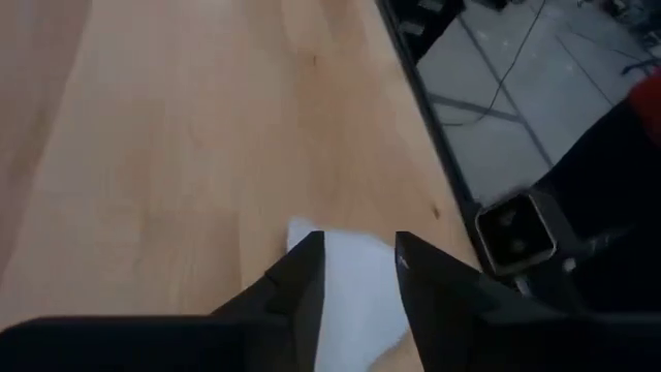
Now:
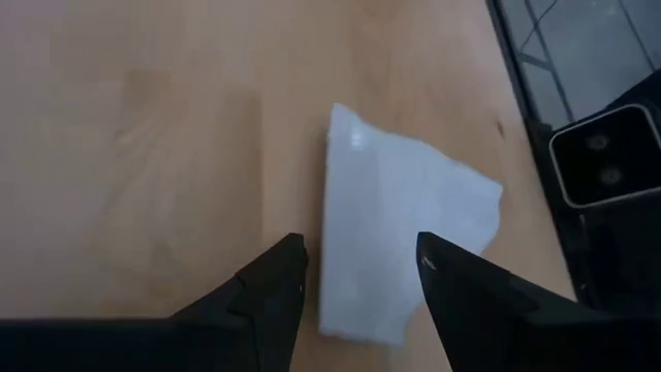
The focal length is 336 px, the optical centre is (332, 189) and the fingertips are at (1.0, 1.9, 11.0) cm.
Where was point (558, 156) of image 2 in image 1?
[483, 230]
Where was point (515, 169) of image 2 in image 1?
[451, 243]
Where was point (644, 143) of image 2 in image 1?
[534, 221]
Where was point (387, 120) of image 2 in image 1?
[339, 219]
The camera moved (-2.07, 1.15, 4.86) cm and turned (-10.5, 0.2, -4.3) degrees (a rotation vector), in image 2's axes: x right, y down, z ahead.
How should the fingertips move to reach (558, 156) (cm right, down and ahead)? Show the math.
Match in image 1: (483, 230)
Lens distortion: small
Corrected for the turn = (483, 230) rotated by (10.5, -0.2, 4.3) degrees = (479, 179)
Shift in x = 479 - 558 = -79 px
Pixels from centre = 479 - 332 = 147 px
Depth = (focal length * move right - pixels from centre * move ahead) / shift = (336 * (-2.07) - 147 * 4.86) / (-79) = (-695.52 - 714.42) / (-79) = -1409.94 / (-79) = 17.8 cm
Right of the camera = (x - centre x) * depth / focal length = (558 - 332) * 17.8 / 336 = 12.0 cm
Down from the camera = (y - centre y) * depth / focal length = (156 - 189) * 17.8 / 336 = -1.7 cm
Offset = (right, down, depth) - fingertips = (12.0, -1.7, 17.8) - (1.0, 1.9, 11.0) = (11.0, -3.6, 6.8) cm
Would closing now pinch that exact spot? no
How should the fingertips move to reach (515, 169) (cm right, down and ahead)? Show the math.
Match in image 1: (451, 243)
Lens distortion: small
Corrected for the turn = (451, 243) rotated by (10.5, -0.2, 4.3) degrees = (446, 190)
Shift in x = 446 - 515 = -69 px
Pixels from centre = 446 - 332 = 114 px
Depth = (focal length * move right - pixels from centre * move ahead) / shift = (336 * (-2.07) - 114 * 4.86) / (-69) = (-695.52 - 554.04) / (-69) = -1249.56 / (-69) = 18.1 cm
Right of the camera ≈ 10.0 cm
Down from the camera ≈ -1.0 cm
Offset = (right, down, depth) - fingertips = (10.0, -1.0, 18.1) - (1.0, 1.9, 11.0) = (9.0, -2.9, 7.1) cm
Would closing now pinch that exact spot? no
